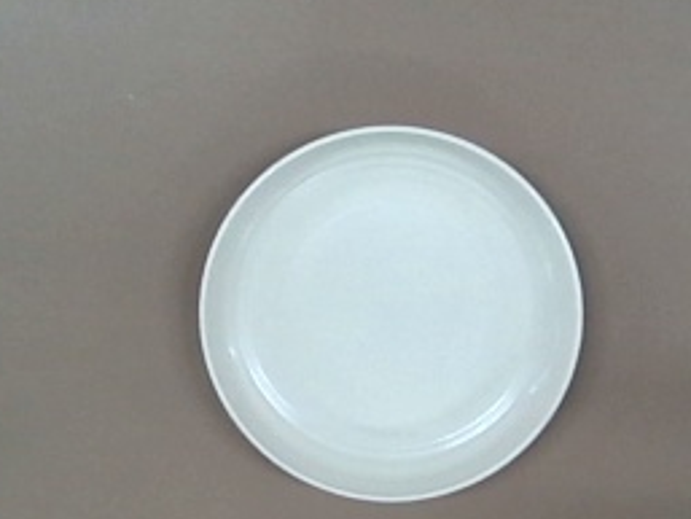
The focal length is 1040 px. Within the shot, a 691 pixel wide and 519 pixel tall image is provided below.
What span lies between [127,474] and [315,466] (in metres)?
0.110

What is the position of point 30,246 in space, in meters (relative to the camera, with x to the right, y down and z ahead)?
(-0.169, -0.006, 0.571)

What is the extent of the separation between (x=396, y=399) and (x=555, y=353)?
8.9 centimetres

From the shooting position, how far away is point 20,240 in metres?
0.570

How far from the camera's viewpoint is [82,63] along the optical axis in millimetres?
554

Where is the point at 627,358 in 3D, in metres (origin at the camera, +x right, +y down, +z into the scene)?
(0.154, 0.054, 0.557)

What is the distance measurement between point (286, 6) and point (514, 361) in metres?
0.220

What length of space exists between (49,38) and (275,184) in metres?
0.140

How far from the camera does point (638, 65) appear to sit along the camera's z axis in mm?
535

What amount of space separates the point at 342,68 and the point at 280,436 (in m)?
0.198

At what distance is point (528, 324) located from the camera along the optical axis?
0.550 meters

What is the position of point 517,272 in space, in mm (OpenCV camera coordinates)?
(91, 8, 546)

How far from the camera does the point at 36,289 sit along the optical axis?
57.4 cm

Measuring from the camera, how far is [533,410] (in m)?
0.550

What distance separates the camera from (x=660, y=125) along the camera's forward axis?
53.8cm

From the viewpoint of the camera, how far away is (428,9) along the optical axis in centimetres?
53.8

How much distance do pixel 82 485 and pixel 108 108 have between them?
0.690 ft

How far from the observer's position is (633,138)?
0.540 meters
